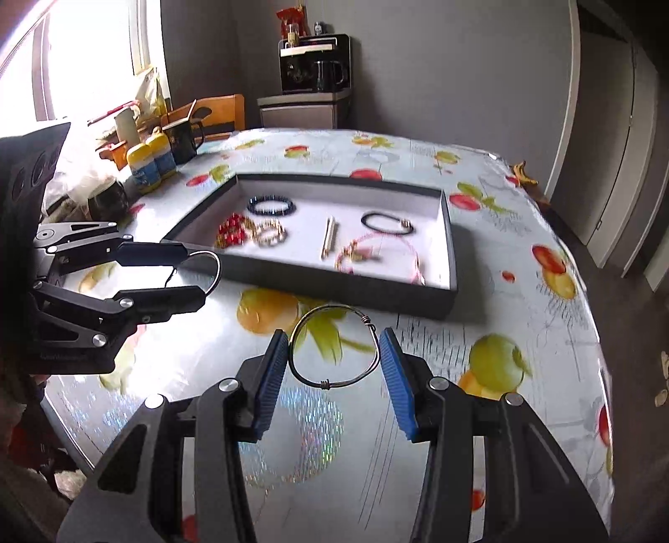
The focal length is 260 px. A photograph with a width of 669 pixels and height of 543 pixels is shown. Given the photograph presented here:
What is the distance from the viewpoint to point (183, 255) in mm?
169

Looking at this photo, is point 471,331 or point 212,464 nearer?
point 212,464

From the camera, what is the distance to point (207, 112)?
0.727m

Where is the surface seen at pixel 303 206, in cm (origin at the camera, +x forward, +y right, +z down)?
(33.6, -3.7, -9.2)

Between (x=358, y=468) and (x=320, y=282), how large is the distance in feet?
0.467

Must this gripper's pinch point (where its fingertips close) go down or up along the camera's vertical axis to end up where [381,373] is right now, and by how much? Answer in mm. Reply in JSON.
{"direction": "down", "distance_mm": 36}

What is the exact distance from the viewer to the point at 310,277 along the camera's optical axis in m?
0.206

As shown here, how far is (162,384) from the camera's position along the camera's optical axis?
0.165 metres

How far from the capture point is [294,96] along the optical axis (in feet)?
3.227

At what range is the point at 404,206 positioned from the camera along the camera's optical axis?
314mm

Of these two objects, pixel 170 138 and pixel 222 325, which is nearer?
pixel 222 325

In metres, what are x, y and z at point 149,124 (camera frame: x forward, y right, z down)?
(0.722, -0.748, -0.616)

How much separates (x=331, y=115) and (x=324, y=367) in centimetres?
114.1

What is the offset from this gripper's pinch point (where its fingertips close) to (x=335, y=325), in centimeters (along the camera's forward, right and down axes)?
(7.8, 0.2, 0.5)

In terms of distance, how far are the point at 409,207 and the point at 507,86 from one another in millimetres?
1359

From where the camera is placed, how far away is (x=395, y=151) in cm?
50.4

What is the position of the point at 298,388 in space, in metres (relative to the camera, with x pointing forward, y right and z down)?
(0.169, -0.024, 0.081)

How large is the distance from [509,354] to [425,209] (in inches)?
8.08

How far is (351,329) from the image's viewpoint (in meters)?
0.204

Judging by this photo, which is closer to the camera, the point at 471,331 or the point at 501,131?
the point at 471,331

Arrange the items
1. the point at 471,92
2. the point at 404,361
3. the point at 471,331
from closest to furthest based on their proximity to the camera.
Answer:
1. the point at 404,361
2. the point at 471,331
3. the point at 471,92

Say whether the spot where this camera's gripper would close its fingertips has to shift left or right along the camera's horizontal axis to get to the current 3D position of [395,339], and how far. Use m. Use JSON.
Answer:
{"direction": "right", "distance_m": 0.027}

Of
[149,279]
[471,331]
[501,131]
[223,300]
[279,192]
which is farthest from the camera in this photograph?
[501,131]

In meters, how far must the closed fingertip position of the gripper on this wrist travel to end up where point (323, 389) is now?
0.057

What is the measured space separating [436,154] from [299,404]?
1.853ft

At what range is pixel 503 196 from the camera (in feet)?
1.210

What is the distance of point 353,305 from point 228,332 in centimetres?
11.1
